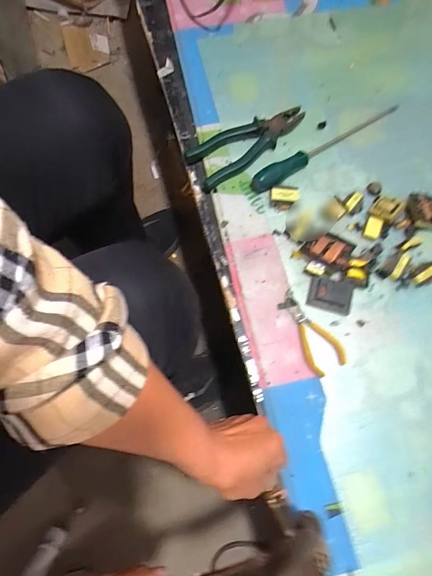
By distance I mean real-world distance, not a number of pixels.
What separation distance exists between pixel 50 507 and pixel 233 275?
0.538 meters

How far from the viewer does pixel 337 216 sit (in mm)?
474

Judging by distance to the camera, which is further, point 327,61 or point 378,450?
point 327,61

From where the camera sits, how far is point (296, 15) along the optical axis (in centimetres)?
62.2

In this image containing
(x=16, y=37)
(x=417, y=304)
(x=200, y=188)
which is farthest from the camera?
(x=16, y=37)

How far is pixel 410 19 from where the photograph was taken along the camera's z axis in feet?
2.052

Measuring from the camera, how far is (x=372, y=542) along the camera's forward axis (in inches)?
14.67

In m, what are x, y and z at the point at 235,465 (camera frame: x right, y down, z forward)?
(0.019, 0.168, 0.317)

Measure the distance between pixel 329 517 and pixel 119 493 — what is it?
0.412 meters

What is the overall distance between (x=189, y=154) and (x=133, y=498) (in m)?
0.618

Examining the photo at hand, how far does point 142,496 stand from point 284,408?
1.280ft

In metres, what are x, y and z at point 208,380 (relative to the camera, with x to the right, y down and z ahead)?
(-0.014, 0.180, 0.652)

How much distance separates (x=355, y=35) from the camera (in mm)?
604

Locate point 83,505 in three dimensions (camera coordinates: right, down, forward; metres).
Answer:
(-0.242, 0.399, 0.612)

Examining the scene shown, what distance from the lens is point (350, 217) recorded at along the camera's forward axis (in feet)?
1.620

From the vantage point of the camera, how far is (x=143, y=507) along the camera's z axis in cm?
62.1

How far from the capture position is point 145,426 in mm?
254

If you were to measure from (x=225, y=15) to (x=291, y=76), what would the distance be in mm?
179

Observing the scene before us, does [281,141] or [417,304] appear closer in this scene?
[417,304]

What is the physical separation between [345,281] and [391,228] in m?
0.116

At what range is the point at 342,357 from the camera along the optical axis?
427mm

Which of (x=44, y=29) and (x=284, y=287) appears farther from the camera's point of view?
(x=44, y=29)

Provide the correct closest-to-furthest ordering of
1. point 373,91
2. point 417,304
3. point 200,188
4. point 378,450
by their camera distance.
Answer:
point 378,450 < point 417,304 < point 200,188 < point 373,91
